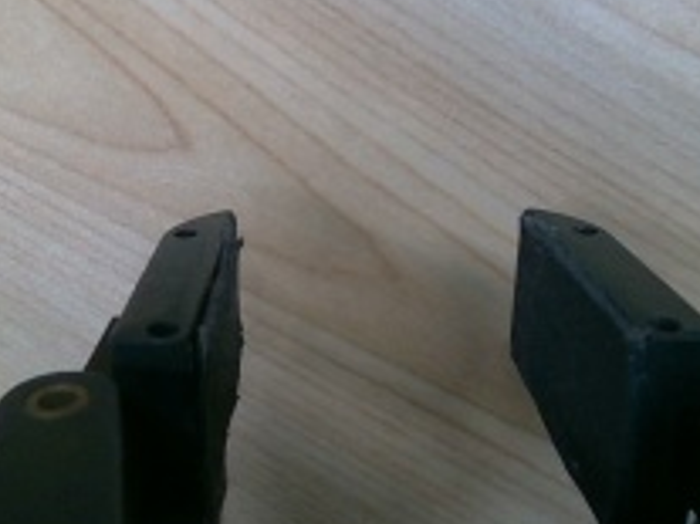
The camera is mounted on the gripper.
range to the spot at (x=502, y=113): 11.7 centimetres
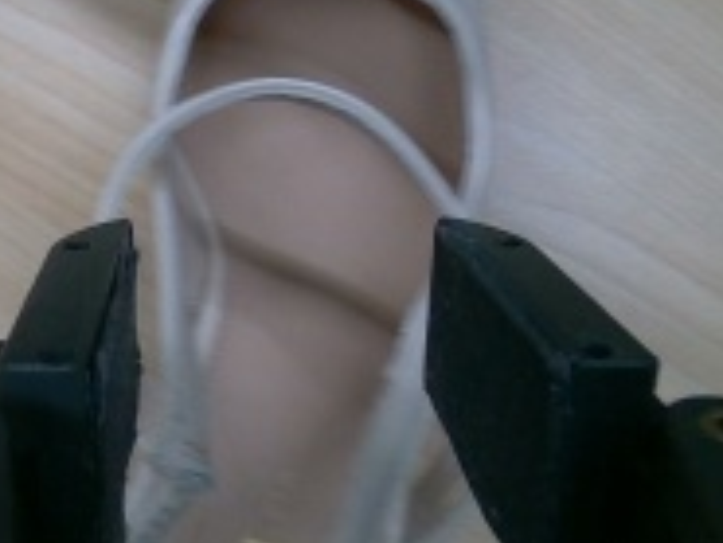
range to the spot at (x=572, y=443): 7.6 centimetres
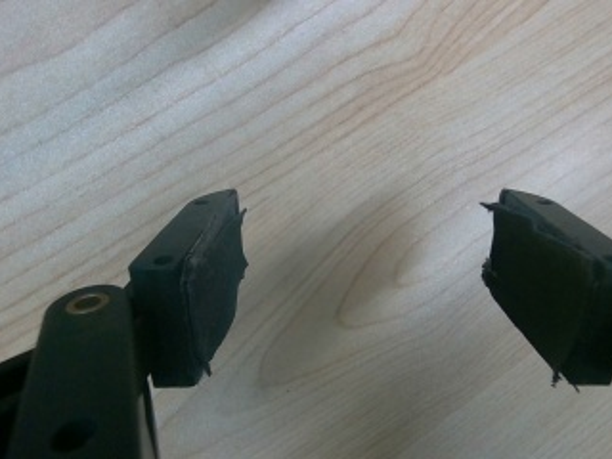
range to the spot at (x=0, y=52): 12.5 centimetres
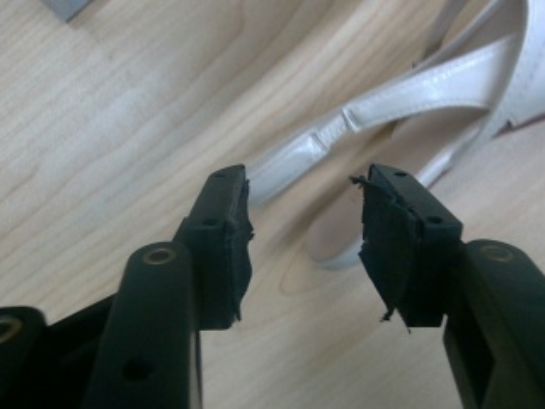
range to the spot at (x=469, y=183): 19.0 centimetres
